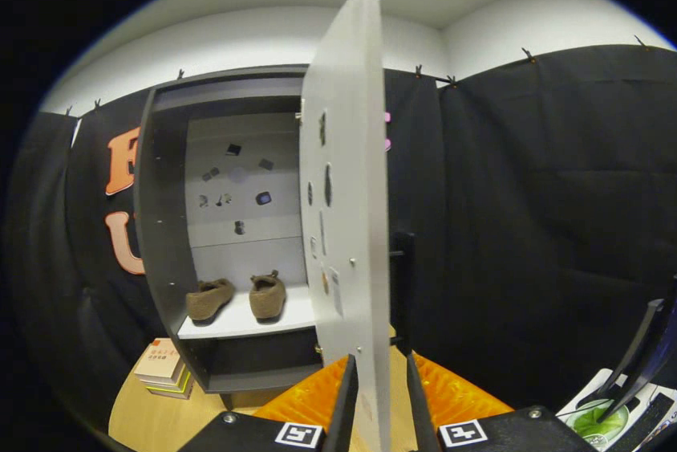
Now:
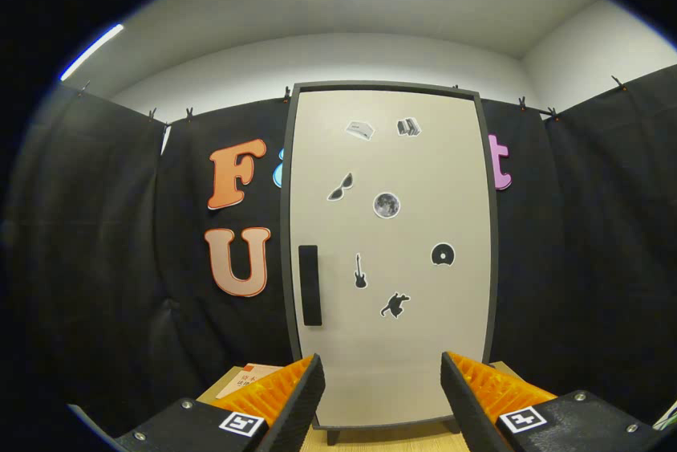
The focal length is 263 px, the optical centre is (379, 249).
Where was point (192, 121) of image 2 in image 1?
[98, 112]
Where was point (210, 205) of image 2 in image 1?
[107, 191]
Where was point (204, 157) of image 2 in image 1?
[104, 145]
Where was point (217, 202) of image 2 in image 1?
[113, 187]
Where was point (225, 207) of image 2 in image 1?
[120, 191]
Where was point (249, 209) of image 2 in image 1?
[140, 194]
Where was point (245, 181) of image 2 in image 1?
[137, 165]
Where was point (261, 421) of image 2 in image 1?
on the gripper
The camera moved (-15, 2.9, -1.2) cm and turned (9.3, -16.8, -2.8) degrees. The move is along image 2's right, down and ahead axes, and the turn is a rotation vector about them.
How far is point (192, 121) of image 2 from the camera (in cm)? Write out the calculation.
Same point in image 1: (98, 112)
Lens distortion: too large to triangulate
Depth ~ 87.4 cm
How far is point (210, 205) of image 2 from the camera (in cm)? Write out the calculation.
Same point in image 1: (107, 191)
Lens distortion: too large to triangulate
Depth ~ 90.7 cm
